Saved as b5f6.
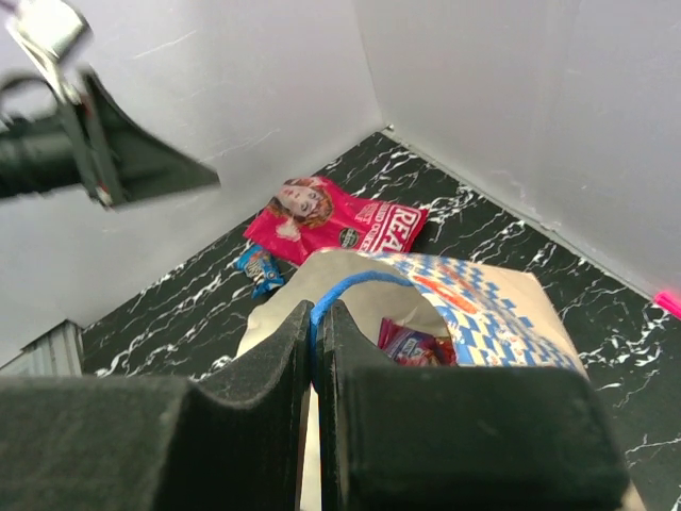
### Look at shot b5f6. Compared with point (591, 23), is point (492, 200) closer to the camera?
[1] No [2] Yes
[1] No

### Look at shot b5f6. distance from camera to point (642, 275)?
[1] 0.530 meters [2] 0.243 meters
[1] 0.530 meters

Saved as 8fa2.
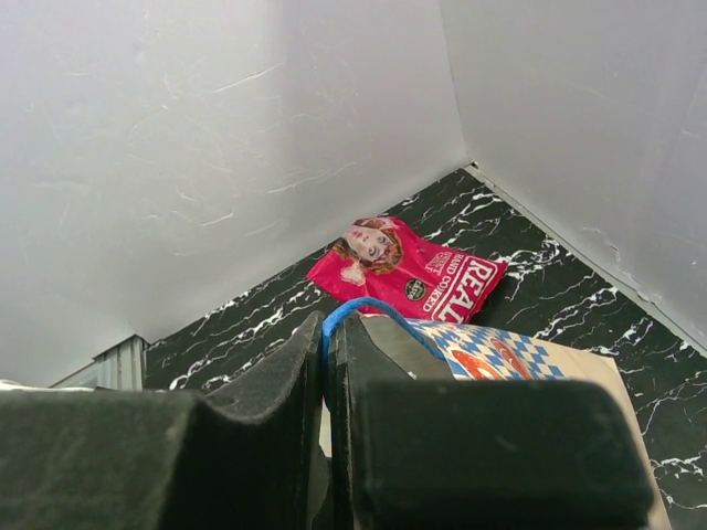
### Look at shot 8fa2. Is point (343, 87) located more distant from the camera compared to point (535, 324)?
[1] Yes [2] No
[1] Yes

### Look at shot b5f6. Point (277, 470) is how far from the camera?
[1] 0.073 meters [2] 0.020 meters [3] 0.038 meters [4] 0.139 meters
[1] 0.073 meters

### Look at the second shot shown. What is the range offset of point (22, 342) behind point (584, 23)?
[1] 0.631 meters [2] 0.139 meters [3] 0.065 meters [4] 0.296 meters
[4] 0.296 meters

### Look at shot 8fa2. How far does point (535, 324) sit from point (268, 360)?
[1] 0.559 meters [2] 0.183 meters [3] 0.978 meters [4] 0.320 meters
[1] 0.559 meters

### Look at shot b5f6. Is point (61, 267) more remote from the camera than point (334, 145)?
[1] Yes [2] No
[2] No

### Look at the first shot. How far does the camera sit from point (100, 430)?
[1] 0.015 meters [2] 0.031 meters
[2] 0.031 meters

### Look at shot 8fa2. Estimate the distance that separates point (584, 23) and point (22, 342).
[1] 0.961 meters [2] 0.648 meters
[1] 0.961 meters

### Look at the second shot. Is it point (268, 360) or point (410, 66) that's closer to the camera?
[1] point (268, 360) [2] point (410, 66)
[1] point (268, 360)

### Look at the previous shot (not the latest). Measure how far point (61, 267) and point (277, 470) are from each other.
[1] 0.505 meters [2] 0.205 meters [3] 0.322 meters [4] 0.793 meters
[4] 0.793 meters

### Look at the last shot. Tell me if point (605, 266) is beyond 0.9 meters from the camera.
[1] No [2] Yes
[1] No

